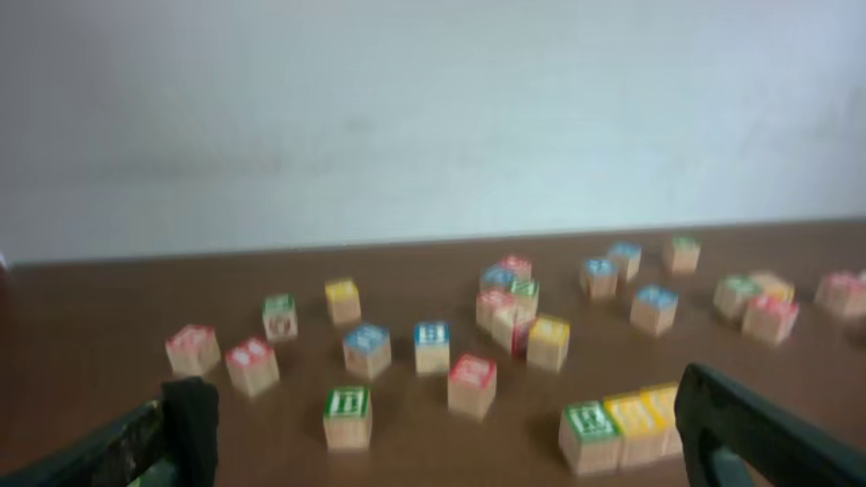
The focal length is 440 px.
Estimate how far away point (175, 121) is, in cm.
55.8
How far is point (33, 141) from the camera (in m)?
0.558
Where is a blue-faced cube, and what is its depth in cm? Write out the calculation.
Location: (366, 344)
Opposite edges: (367, 323), (367, 378)
Span in the image = 378 - 323 = 55 px
Physical span: about 4.7 cm
Distance = focal length * physical span / span in the image = 440 * 4.7 / 55 = 37.6 cm
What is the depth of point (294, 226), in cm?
62.9
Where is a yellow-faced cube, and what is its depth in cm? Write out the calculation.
Location: (548, 333)
Opposite edges: (542, 366), (554, 318)
Span in the image = sqrt((554 - 542)^2 + (366 - 318)^2) = 49 px
Physical span: about 4.4 cm
Distance = focal length * physical span / span in the image = 440 * 4.4 / 49 = 39.5 cm
